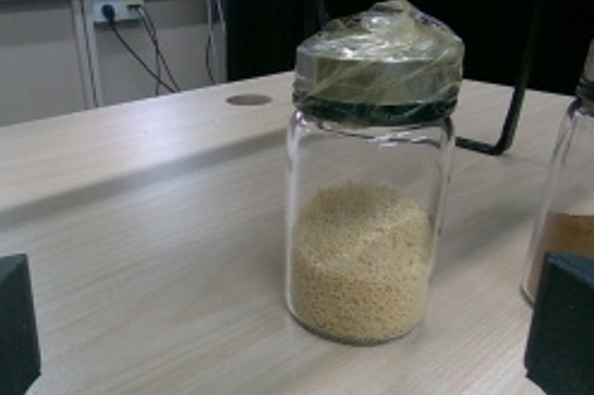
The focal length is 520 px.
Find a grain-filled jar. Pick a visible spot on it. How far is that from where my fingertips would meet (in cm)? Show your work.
Where the fingertips would meet: pixel (283, 266), depth ≈ 11.4 cm
Grain-filled jar: pixel (379, 65), depth ≈ 15.5 cm
Forward = object depth - fingertip depth = 15.5 - 11.4 = 4.1 cm
Right of the fingertips ≈ 3.2 cm
Down from the fingertips ≈ -5.7 cm
Straight-line distance = √(forward² + right² + down²) = √(4.1² + 3.2² + (-5.7)²) = 7.7 cm
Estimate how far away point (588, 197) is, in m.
0.191
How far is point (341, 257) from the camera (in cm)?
18.8
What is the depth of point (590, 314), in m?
0.070
